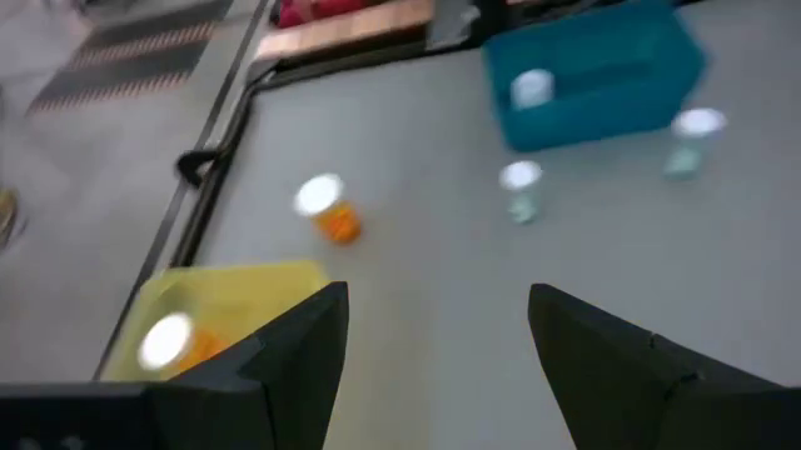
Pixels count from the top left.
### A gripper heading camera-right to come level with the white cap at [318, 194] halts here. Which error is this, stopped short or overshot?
overshot

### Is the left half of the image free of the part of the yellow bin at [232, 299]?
no

